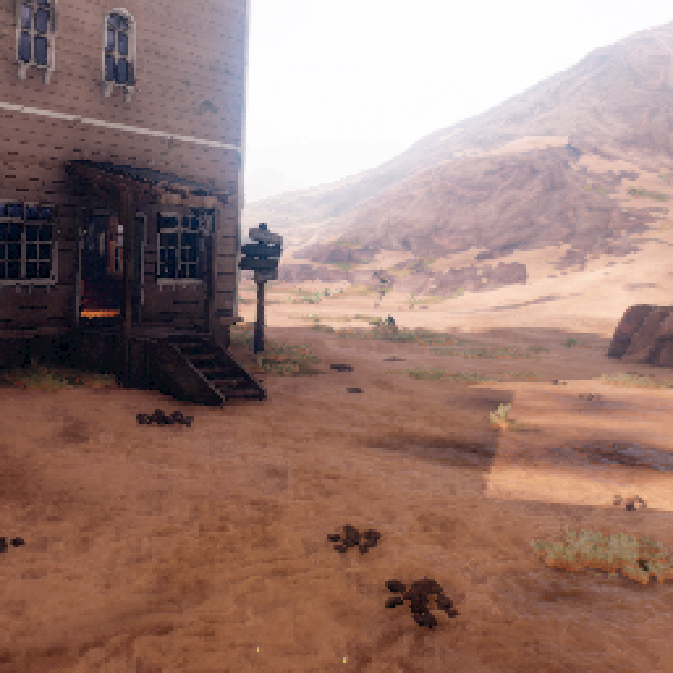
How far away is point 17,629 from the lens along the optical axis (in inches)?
228

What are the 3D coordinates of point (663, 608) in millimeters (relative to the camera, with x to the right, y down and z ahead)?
(2456, 2017, 7029)

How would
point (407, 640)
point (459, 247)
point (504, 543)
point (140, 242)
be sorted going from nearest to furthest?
point (407, 640) → point (504, 543) → point (140, 242) → point (459, 247)

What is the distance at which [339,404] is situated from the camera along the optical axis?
49.2 ft

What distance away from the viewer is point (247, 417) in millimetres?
13493

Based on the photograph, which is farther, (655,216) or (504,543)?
(655,216)

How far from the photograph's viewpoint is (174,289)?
18.0m

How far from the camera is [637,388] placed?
19230 millimetres

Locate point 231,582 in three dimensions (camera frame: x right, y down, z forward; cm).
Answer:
(-86, 189, 687)

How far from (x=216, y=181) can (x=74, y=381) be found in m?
6.44

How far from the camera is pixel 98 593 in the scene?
21.2 feet

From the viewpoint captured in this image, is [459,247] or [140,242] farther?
[459,247]

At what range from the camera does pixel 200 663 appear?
5.55 metres

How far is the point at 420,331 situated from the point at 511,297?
14563 mm

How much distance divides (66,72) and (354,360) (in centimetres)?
1003

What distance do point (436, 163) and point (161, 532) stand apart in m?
65.1

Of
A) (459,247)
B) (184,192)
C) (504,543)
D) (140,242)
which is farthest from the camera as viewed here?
(459,247)

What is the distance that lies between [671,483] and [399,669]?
648cm

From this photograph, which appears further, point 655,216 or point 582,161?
point 582,161

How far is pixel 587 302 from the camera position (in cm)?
3772

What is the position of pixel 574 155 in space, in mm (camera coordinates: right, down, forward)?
(16354, -12892, 59044)

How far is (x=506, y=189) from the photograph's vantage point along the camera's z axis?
188 feet

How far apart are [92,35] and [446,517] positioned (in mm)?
11544
